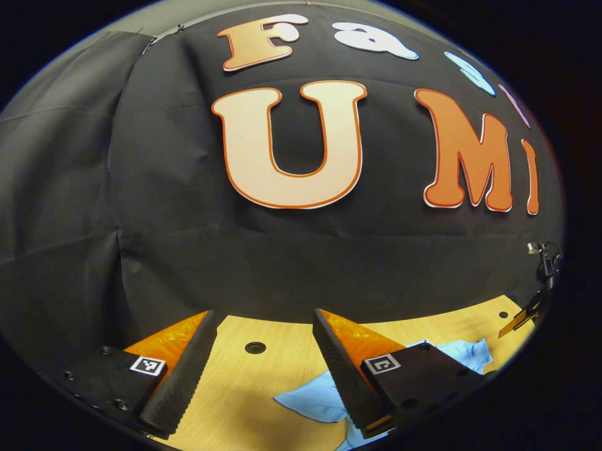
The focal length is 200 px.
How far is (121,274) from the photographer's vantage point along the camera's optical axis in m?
0.37

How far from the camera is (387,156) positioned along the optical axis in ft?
1.23

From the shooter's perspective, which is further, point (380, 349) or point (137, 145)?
point (137, 145)

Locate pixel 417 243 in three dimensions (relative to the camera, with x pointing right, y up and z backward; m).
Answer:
(0.279, -0.045, -0.418)

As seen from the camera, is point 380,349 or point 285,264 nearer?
point 380,349

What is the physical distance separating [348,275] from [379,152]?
32.4cm

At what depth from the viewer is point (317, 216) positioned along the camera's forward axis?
0.43m

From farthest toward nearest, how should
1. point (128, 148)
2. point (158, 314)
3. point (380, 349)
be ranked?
1. point (158, 314)
2. point (128, 148)
3. point (380, 349)

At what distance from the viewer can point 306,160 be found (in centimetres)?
39.9

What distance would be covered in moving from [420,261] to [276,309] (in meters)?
0.42

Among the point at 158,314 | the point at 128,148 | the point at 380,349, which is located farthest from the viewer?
the point at 158,314

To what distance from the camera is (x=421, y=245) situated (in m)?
0.42

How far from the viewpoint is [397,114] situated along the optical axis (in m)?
0.34

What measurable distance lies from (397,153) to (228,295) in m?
0.59

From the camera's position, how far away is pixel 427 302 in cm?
47.6

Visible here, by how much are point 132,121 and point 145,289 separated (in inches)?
22.02

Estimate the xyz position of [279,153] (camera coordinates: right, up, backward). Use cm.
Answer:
(-4.1, 17.5, -40.0)

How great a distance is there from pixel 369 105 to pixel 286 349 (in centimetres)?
68.4

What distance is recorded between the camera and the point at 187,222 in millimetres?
448

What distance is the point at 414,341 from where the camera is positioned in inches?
15.52

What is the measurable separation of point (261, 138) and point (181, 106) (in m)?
0.30

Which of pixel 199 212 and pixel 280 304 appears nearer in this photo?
pixel 199 212

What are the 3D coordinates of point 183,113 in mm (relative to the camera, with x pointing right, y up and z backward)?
(-309, 368, -407)
